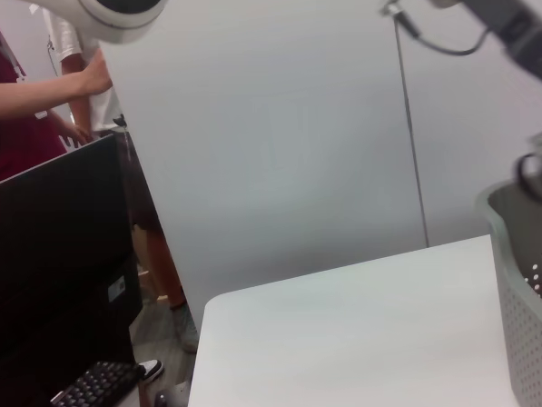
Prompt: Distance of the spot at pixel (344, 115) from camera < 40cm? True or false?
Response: false

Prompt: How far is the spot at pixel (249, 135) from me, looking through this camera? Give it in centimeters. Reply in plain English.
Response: The z-distance from the camera to the spot at pixel (249, 135) is 78.2cm.

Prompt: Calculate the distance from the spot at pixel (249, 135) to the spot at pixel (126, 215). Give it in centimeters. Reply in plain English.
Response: The actual distance between the spot at pixel (249, 135) and the spot at pixel (126, 215) is close to 30.8cm.

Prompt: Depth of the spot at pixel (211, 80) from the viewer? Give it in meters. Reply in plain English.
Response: Relative to the camera, the spot at pixel (211, 80) sits at a depth of 0.755m.

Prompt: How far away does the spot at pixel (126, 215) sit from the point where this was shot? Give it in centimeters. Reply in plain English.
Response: Relative to the camera, the spot at pixel (126, 215) sits at a depth of 96.2cm.

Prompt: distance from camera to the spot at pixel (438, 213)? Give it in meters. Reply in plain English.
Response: In camera coordinates, the spot at pixel (438, 213) has a depth of 0.815m.

